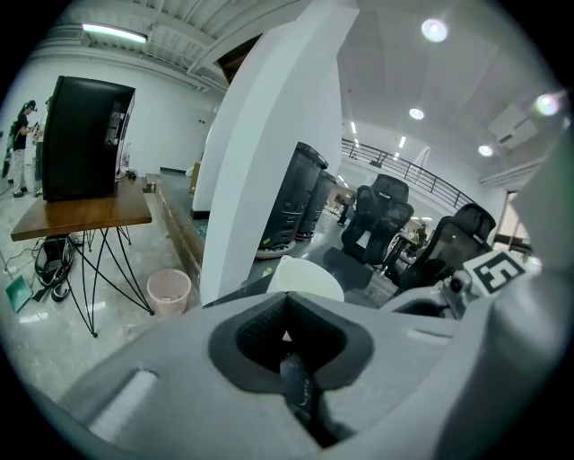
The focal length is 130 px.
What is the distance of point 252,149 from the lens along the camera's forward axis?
0.478 meters

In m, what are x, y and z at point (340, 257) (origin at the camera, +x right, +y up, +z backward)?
(0.197, -0.109, -0.472)

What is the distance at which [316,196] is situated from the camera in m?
1.768

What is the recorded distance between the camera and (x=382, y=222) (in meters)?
1.049

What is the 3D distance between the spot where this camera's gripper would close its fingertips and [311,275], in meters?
0.057

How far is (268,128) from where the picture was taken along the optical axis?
1.494ft

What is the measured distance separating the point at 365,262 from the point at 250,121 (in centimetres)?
140.0

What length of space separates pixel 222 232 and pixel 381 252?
134.0cm

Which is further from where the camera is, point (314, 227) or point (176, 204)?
point (314, 227)

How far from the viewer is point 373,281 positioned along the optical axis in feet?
1.274

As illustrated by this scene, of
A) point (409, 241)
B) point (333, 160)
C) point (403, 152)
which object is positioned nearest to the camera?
point (409, 241)

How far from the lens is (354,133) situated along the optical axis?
16.472 feet

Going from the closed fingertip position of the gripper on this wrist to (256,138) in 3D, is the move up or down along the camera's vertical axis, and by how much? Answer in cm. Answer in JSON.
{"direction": "up", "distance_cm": 39.6}

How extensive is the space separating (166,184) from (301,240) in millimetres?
2695

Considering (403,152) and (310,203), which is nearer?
(310,203)

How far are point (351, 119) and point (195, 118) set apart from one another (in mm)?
5731

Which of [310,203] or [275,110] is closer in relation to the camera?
[275,110]

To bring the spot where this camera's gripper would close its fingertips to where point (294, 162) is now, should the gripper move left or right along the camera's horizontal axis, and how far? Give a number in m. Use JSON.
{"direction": "right", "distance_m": 0.052}

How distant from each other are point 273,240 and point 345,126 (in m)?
6.435

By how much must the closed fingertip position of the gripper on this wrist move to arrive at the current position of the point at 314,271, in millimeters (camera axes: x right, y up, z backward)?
(27, -2, -53)

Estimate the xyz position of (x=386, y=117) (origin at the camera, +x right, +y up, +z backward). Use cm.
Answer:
(387.3, 430.4, -367.4)

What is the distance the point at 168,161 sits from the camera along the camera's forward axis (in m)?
2.590

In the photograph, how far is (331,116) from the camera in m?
2.205

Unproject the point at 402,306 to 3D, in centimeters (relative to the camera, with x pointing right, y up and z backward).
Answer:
(14.5, -9.9, -12.4)

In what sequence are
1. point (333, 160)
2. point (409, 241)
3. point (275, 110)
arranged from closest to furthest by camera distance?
point (275, 110) < point (409, 241) < point (333, 160)

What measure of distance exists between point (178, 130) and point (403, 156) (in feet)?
26.729

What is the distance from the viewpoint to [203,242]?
109.0 cm
